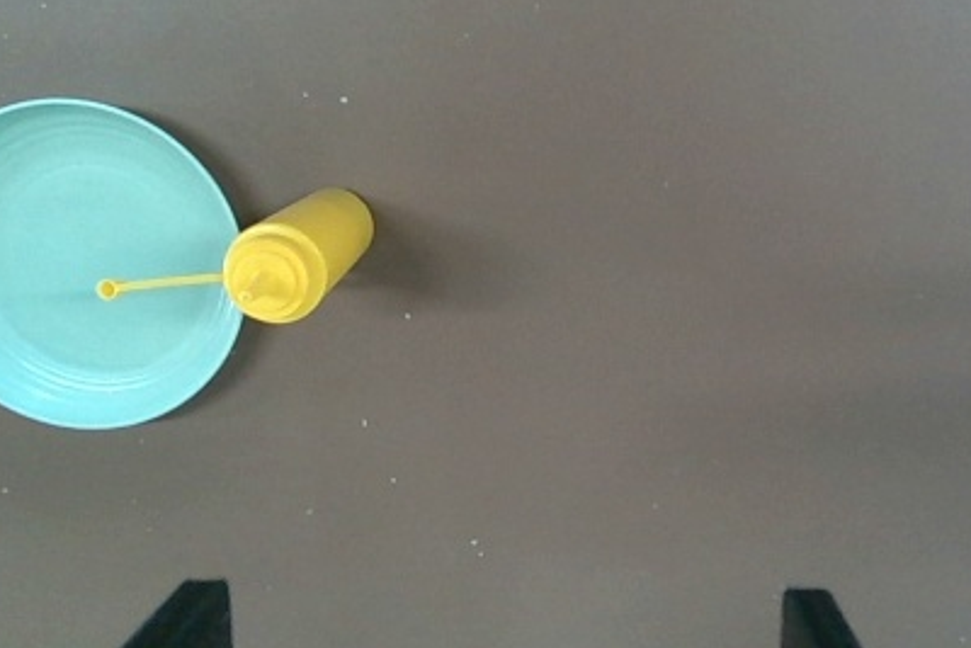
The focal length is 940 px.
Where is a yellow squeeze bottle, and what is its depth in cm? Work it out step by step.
Position in the image: (287, 260)
Edge pixels: (264, 218), (331, 285)
Apparent size = √((331 - 264)² + (285 - 218)²) = 95 px
Actual size ≈ 4.4 cm
Depth = focal length · actual size / apparent size = 940 · 4.4 / 95 = 43.5 cm
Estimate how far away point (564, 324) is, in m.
0.585
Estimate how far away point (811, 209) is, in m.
0.575
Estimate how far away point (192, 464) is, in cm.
60.0
